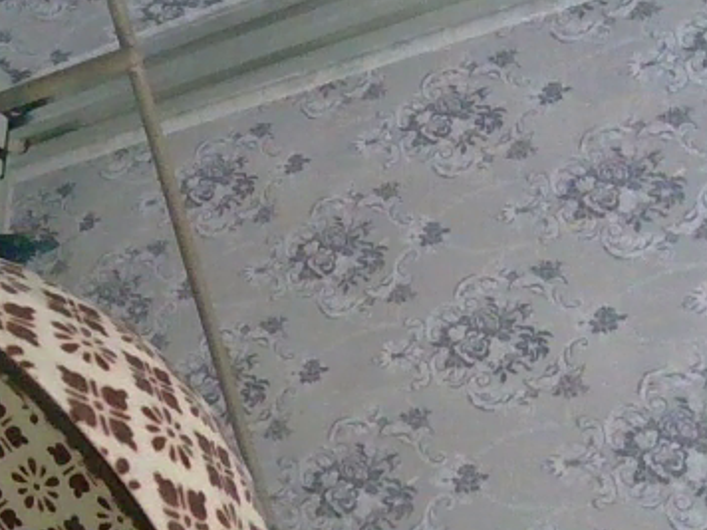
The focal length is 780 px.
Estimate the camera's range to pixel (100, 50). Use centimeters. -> 44.4
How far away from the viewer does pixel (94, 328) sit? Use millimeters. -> 77
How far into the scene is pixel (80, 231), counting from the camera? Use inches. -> 17.4
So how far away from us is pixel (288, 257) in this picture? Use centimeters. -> 39.2
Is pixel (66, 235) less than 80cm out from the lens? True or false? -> true
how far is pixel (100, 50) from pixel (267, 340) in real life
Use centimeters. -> 20.4
